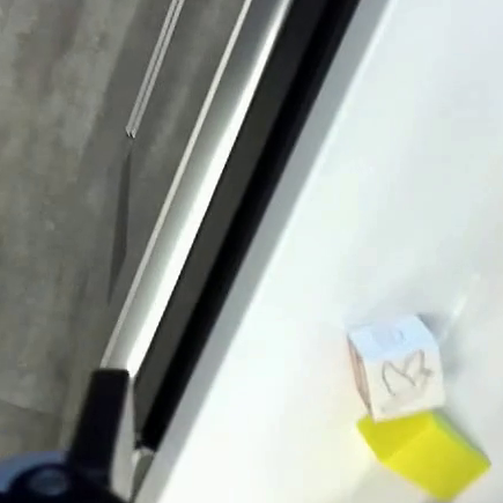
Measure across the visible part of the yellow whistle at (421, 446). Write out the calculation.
Real size ≈ 3.2 cm
Opposite edges: (396, 474), (447, 419)
Size in the image = √((447 - 396)² + (474 - 419)²) = 75 px
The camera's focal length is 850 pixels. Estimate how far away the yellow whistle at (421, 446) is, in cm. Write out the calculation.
Depth = focal length · real size / size in the image = 850 · 3.2 / 75 = 36.3 cm
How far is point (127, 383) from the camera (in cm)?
15.0
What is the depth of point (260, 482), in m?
0.385
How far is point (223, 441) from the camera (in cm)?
37.5
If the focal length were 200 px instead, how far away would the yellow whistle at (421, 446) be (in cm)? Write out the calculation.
Depth = focal length · real size / size in the image = 200 · 3.2 / 75 = 8.5 cm
